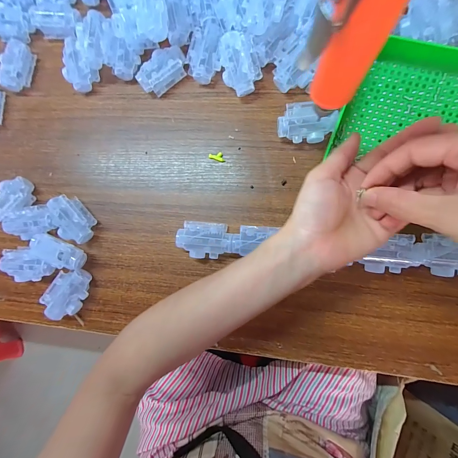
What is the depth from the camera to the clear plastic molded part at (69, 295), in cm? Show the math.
Opposite edges: (84, 270), (48, 319)
True span parallel to the image plane ≈ 8.2 cm
Span in the image = √((84 - 48)² + (319 - 270)²) = 61 px
Focal length ≈ 270 px
Distance = focal length × true span / span in the image = 270 × 8.2 / 61 = 36.3 cm
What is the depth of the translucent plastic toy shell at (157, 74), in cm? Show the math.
Opposite edges: (141, 86), (182, 53)
True span parallel to the image plane ≈ 7.4 cm
Span in the image = √((182 - 141)² + (86 - 53)²) = 53 px
Distance = focal length × true span / span in the image = 270 × 7.4 / 53 = 37.7 cm
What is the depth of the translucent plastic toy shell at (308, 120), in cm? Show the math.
Opposite edges: (277, 122), (336, 122)
True span parallel to the image plane ≈ 7.3 cm
Span in the image = 336 - 277 = 59 px
Distance = focal length × true span / span in the image = 270 × 7.3 / 59 = 33.4 cm
